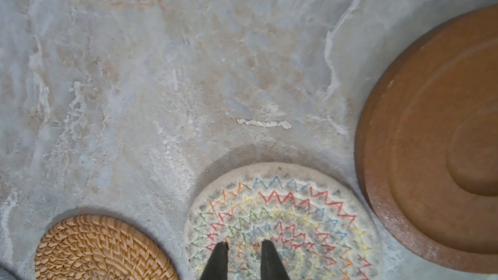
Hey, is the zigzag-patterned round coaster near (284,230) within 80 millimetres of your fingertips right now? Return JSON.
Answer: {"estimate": true}
